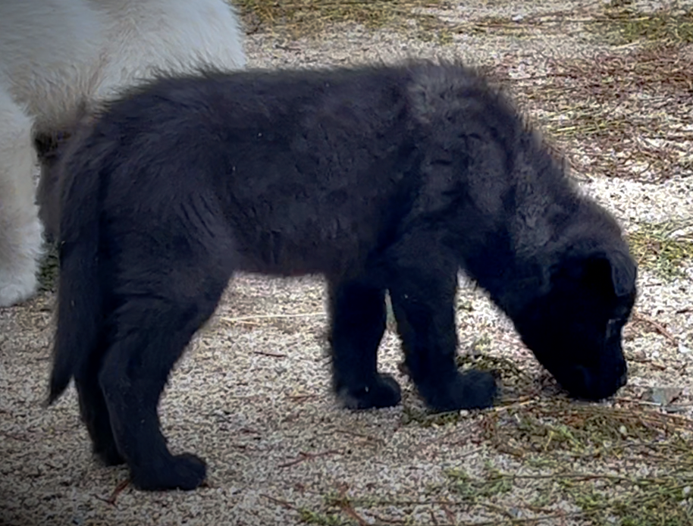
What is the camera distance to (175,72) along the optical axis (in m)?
3.34

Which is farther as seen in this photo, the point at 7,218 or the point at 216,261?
the point at 7,218

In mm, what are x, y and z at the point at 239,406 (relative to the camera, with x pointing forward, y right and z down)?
(3484, -300, 405)

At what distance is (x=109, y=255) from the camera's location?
2957mm

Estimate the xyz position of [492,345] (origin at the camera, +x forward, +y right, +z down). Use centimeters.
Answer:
(399, 47, 27)

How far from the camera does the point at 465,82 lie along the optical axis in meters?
3.42

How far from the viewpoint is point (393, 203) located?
3.20 meters

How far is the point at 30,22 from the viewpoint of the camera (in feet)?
14.7

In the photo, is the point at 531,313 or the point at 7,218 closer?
the point at 531,313

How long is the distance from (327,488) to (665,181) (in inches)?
116

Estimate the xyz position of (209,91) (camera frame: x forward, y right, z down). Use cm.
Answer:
(308, -34, -43)

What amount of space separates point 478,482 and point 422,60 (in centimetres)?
122

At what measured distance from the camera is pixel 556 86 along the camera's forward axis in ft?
20.2

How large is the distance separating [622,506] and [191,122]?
53.5 inches

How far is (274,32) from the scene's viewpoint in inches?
237

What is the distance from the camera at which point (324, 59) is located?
5.56 meters

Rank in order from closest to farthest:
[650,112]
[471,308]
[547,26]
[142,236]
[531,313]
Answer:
1. [142,236]
2. [531,313]
3. [471,308]
4. [650,112]
5. [547,26]

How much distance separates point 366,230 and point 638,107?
325 cm

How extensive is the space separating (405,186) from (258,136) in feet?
1.39

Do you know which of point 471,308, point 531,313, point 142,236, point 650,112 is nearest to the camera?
point 142,236

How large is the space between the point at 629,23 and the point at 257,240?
4892mm

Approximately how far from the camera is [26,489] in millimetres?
2711

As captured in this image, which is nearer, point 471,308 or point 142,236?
point 142,236
